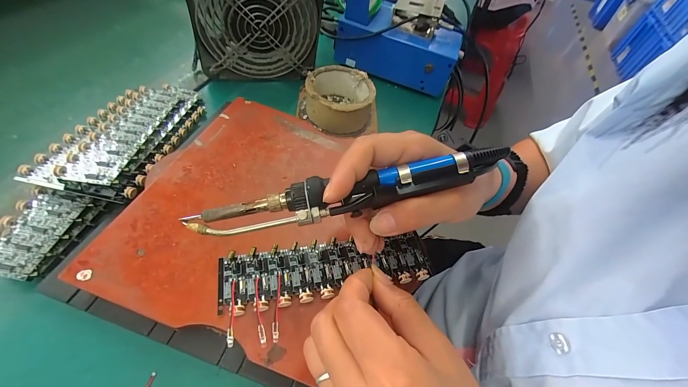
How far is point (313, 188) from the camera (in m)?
0.18
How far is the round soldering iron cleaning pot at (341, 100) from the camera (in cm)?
37.9
